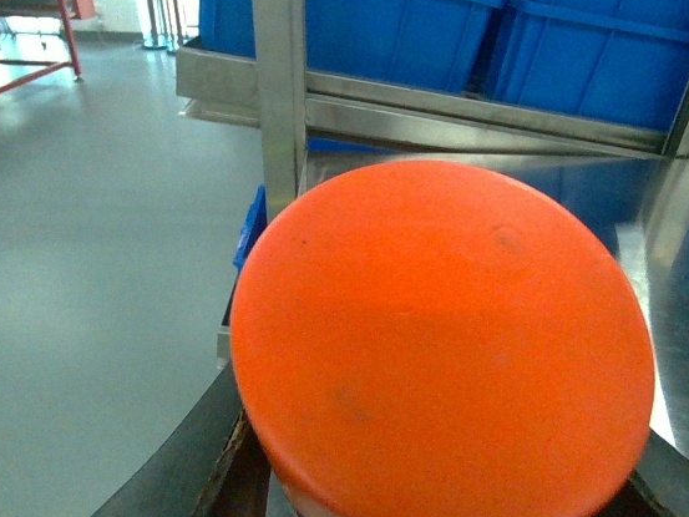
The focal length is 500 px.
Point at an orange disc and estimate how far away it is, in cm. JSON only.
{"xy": [442, 348], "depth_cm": 6.2}
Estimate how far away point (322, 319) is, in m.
0.063
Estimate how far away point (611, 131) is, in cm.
79.0
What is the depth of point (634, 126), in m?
0.799
